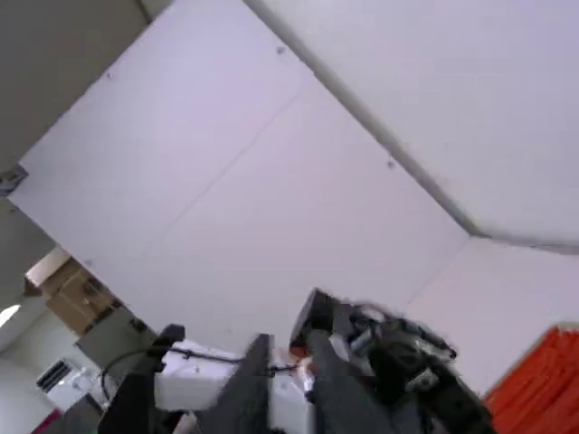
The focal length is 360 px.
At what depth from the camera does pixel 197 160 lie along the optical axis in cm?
91.8

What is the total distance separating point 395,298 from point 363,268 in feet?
0.406

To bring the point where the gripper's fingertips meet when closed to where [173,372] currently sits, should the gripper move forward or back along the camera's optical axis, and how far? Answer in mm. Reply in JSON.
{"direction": "forward", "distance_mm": 269}

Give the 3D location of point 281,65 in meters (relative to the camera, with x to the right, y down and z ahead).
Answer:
(-0.023, -0.405, 0.920)

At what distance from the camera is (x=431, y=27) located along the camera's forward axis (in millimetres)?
529

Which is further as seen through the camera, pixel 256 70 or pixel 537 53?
pixel 256 70

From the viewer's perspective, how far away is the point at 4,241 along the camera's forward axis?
8.112ft

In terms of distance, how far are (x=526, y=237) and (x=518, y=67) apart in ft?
1.496

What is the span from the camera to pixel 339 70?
0.865 m

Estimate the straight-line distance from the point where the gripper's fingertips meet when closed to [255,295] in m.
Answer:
0.866

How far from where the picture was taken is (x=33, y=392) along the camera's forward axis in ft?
12.803

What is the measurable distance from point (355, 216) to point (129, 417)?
2.325ft

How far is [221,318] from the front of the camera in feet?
3.080

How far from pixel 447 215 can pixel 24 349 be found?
4727mm

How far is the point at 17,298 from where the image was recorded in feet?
11.183

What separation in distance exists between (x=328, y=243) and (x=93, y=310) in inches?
101.85

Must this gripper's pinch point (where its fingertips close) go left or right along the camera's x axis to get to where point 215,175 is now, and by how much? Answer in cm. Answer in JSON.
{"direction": "left", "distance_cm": 19.5}

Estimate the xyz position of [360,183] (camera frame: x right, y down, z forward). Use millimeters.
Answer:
(186, -99, 948)

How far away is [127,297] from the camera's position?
3.032 feet

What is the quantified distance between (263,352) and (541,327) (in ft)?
2.232

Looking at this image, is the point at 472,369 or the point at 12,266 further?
the point at 12,266

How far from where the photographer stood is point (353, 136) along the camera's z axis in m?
0.942

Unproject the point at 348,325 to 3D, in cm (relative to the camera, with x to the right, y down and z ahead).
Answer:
(4.2, 7.6, 25.7)

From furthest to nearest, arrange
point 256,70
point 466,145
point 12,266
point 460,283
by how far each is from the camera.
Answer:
point 12,266 > point 256,70 > point 460,283 > point 466,145

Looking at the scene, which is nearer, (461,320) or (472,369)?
(472,369)

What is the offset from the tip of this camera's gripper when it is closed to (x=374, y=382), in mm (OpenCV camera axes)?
(64, 89, 176)

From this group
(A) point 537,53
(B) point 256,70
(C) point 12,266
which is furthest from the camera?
(C) point 12,266
